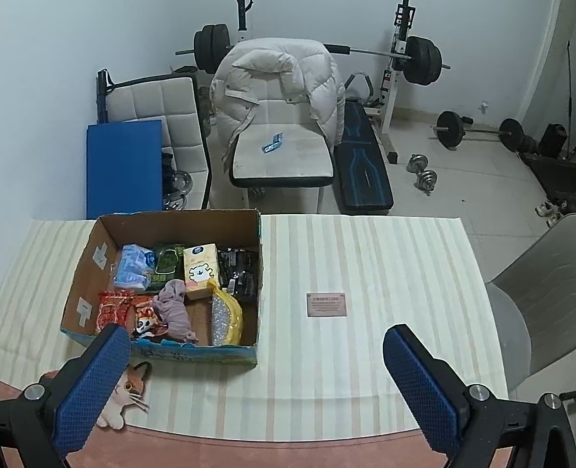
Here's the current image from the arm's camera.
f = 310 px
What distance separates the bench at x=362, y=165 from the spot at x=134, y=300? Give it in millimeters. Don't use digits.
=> One thousand four hundred seventy-two millimetres.
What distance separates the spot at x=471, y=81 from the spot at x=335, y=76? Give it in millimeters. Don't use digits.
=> One thousand six hundred one millimetres.
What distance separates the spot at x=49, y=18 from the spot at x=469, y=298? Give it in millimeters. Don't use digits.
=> One thousand three hundred ninety-four millimetres.
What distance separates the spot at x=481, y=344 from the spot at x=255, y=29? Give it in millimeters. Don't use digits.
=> Two thousand eighty millimetres.
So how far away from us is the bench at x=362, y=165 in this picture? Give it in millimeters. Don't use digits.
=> One thousand six hundred eighty-six millimetres.
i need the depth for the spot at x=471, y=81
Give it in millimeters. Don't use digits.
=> One thousand nine hundred sixty-two millimetres.
